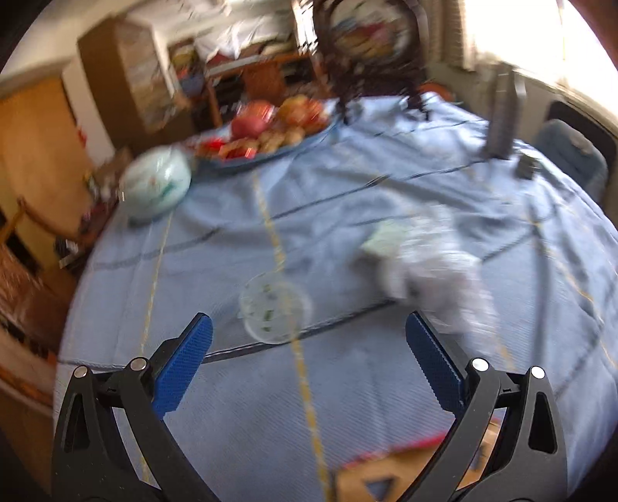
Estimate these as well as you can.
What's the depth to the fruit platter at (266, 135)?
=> From the viewpoint of this photo, the fruit platter at (266, 135) is 40.5 cm away.
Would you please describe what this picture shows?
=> A black two-fingered gripper is held over a table covered with a striped cloth, with a clear round item, crumpled plastic, a plate of fruit and other household things on it.
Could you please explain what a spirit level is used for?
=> It is used to check whether a surface is perfectly horizontal or vertical.
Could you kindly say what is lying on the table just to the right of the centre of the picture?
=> It is a crumpled piece of clear, whitish plastic that looks like a bag or wrapping.
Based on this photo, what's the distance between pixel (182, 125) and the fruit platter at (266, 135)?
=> Measured point to point, pixel (182, 125) and the fruit platter at (266, 135) are 255.0 cm apart.
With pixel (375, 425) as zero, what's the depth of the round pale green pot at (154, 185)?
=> The range offset of the round pale green pot at (154, 185) beyond pixel (375, 425) is 17.6 cm.
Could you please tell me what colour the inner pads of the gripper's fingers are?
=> Blue
